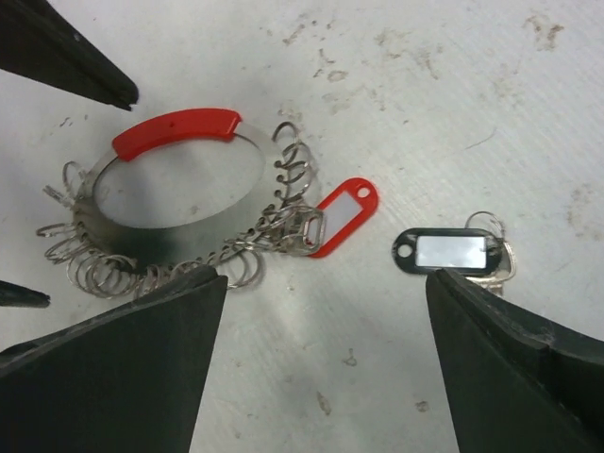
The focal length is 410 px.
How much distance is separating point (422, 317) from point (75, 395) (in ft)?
0.488

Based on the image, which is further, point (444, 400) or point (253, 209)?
point (253, 209)

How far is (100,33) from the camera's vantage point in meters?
0.280

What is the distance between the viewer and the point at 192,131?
238mm

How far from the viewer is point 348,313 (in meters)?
0.194

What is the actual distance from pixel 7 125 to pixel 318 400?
0.892ft

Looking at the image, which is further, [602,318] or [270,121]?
[270,121]

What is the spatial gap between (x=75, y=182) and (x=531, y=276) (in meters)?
0.260

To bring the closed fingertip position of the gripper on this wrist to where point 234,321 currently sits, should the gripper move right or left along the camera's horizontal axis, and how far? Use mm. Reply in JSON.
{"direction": "left", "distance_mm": 42}

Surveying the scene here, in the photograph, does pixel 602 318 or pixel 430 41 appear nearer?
pixel 602 318

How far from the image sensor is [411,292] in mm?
187

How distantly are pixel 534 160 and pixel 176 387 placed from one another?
17.5 cm

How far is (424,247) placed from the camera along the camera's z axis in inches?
7.35

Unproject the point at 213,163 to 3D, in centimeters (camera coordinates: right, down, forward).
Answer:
(-4.9, -3.5, 23.3)

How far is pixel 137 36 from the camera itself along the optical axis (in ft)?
0.885

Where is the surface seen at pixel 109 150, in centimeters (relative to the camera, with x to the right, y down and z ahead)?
(-11.6, -4.6, 25.7)

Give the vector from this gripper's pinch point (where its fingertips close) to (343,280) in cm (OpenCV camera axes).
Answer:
(1.2, 0.8, 4.9)

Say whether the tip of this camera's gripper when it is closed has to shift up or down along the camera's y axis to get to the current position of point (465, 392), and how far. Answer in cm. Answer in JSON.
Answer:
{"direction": "down", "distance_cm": 2.5}

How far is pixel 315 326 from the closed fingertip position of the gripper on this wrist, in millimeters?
57

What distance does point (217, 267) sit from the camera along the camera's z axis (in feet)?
0.720

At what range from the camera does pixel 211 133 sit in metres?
0.234

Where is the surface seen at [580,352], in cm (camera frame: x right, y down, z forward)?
(4.7, 2.1, 6.5)

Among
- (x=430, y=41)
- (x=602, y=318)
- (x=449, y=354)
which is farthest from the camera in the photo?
(x=430, y=41)

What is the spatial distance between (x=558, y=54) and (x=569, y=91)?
0.020 m

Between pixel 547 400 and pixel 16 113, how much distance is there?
339mm

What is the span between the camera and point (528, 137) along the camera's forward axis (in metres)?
0.185

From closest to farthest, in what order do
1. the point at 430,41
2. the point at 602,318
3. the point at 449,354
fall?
the point at 449,354 → the point at 602,318 → the point at 430,41
